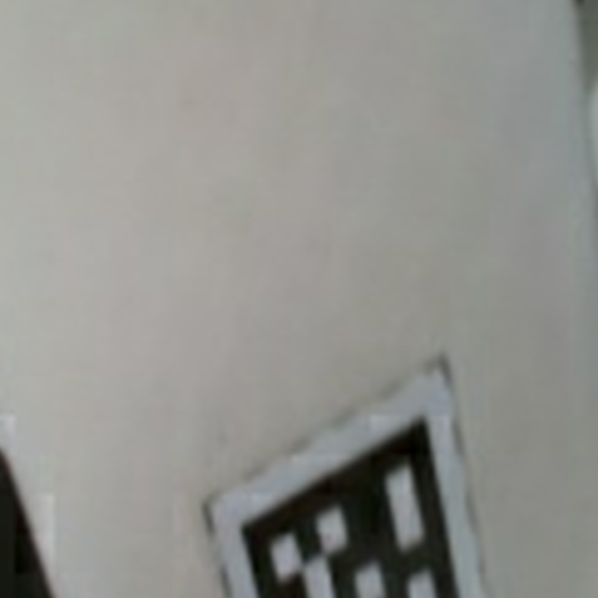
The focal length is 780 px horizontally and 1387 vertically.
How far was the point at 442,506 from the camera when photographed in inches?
3.12

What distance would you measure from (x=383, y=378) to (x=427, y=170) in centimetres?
1.2

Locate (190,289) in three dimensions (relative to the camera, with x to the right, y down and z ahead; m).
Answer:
(-0.010, -0.001, 0.075)

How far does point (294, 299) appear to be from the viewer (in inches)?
2.96

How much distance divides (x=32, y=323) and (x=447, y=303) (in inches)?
1.56

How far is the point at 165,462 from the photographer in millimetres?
78

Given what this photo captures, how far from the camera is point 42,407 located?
77 mm

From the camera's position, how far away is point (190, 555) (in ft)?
0.262

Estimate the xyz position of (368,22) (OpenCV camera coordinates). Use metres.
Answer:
(0.006, -0.014, 0.070)

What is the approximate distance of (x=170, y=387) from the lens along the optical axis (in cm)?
7.7

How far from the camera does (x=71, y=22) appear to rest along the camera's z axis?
0.070 meters

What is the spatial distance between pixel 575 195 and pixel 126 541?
0.158 feet

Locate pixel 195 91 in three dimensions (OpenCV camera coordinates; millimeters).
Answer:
(-9, -10, 71)

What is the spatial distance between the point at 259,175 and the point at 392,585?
0.092ft

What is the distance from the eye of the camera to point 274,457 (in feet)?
0.256

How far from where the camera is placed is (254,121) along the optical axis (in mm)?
72

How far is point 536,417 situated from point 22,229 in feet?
0.166
